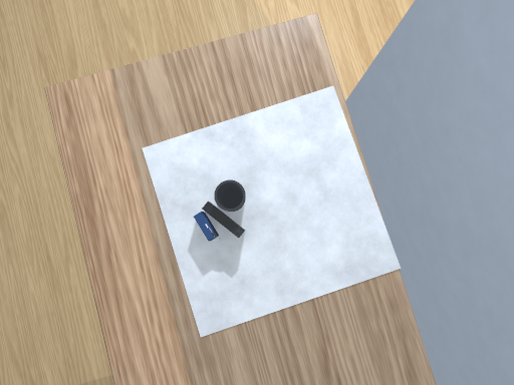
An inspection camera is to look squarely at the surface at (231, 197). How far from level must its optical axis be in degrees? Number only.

90

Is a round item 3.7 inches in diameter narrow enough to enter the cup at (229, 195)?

No

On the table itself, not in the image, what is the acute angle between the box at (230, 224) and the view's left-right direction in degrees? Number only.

38

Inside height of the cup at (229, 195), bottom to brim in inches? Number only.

2.4

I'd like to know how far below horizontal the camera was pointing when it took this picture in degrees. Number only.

84

